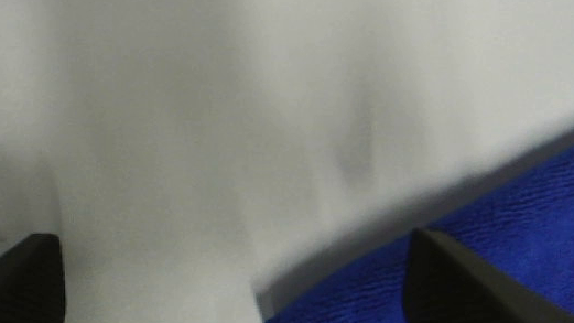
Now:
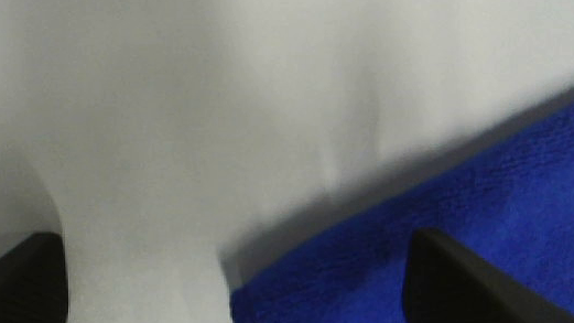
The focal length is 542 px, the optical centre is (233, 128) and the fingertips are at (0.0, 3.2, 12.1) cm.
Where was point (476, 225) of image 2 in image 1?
[498, 257]
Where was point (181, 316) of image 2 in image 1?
out of view
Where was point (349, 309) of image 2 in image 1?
out of view
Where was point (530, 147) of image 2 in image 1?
[547, 181]
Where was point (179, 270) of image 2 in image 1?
[213, 299]
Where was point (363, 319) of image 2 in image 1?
out of view
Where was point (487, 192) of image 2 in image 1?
[507, 225]
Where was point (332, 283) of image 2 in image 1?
[360, 314]
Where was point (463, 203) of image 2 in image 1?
[483, 236]
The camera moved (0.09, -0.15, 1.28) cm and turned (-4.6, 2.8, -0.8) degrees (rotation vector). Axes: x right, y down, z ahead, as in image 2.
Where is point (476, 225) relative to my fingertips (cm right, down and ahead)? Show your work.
Match in image 1: (498, 257)
Lens distortion: small, but there's too little parallax to triangulate reliably
Depth by eye ≈ 14.9 cm
Right of the camera = (x − centre x) × depth / focal length = (476 − 233) × 14.9 / 542 = 6.7 cm
Down from the camera = (y − centre y) × depth / focal length = (225 − 128) × 14.9 / 542 = 2.7 cm
Offset = (right, down, depth) − fingertips = (6.7, 2.7, 14.9) − (0.0, 3.2, 12.1) = (6.7, -0.5, 2.8) cm
Would closing now pinch that exact spot? no
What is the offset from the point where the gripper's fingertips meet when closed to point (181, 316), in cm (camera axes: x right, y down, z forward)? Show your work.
Match in image 1: out of view, so can't triangulate
Depth by eye ≈ 14.0 cm
Right of the camera = (x − centre x) × depth / focal length = (181 − 233) × 14.0 / 542 = -1.3 cm
Down from the camera = (y − centre y) × depth / focal length = (316 − 128) × 14.0 / 542 = 4.9 cm
Offset = (right, down, depth) − fingertips = (-1.3, 4.9, 14.0) − (0.0, 3.2, 12.1) = (-1.3, 1.7, 1.9) cm
Would closing now pinch that exact spot? no
